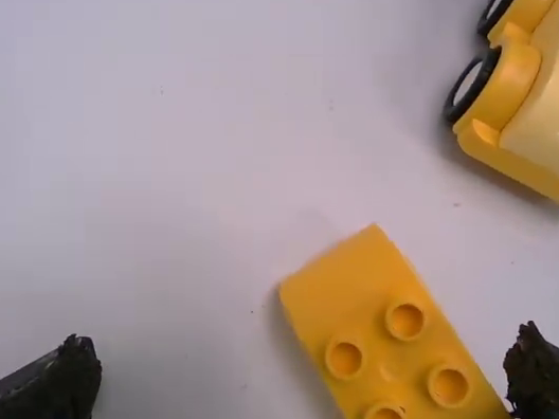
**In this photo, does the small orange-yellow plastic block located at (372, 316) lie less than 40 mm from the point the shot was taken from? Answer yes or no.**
no

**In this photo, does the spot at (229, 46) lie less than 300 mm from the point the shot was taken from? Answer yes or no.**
yes

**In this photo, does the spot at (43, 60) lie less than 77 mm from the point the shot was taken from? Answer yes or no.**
no

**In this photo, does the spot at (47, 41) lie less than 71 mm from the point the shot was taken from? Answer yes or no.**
no

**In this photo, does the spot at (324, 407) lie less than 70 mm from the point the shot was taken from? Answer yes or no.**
no

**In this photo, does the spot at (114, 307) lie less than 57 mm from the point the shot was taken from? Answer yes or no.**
no

